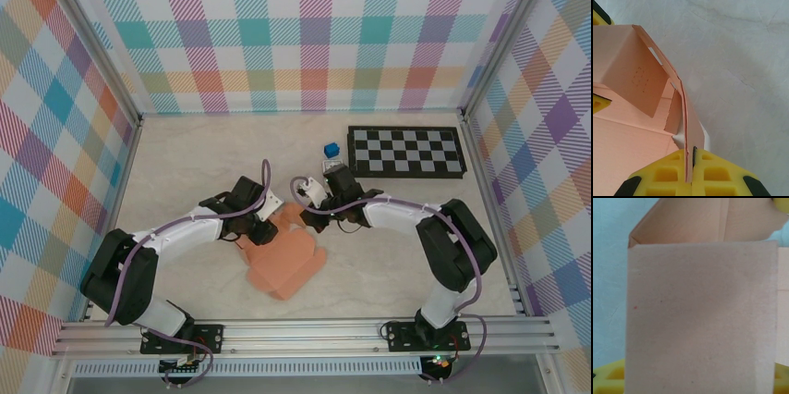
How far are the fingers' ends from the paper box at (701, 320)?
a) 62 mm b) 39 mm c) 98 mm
a
